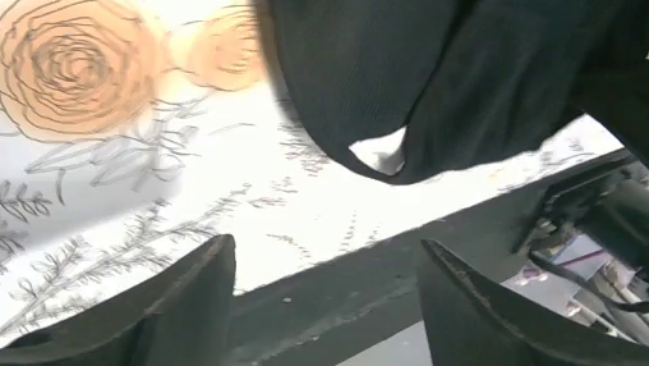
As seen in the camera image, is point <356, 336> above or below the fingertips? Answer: below
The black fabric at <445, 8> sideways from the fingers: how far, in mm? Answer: 41 mm to the right
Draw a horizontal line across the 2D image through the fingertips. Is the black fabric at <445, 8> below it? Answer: no
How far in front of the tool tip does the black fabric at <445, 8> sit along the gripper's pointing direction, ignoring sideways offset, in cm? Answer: about 8 cm
